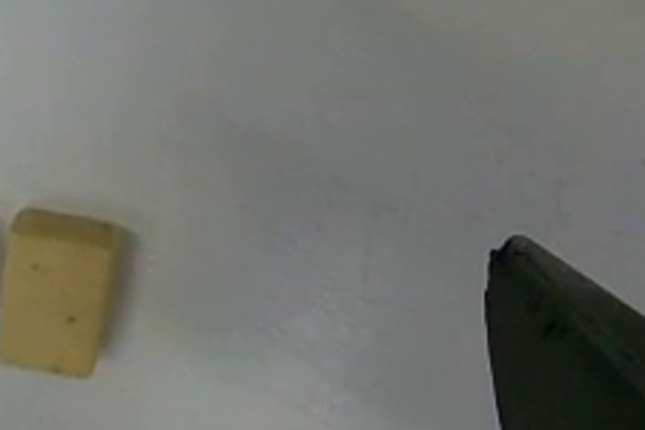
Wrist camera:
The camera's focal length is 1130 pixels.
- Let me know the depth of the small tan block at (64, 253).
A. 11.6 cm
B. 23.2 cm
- B
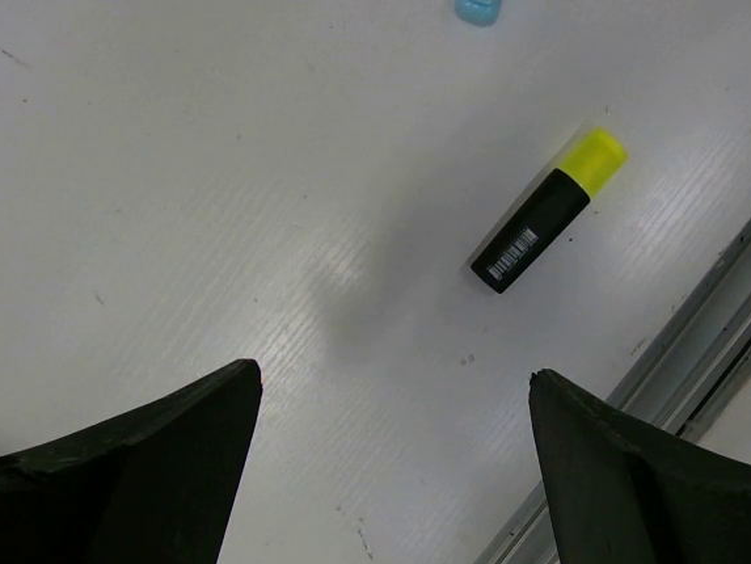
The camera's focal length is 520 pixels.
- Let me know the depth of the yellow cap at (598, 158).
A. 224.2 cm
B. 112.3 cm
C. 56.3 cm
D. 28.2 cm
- D
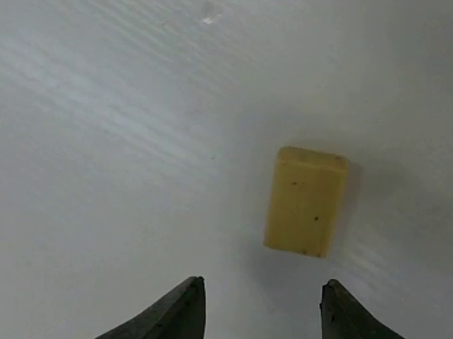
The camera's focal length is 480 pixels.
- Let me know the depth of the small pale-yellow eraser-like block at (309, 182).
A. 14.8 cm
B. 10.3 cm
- A
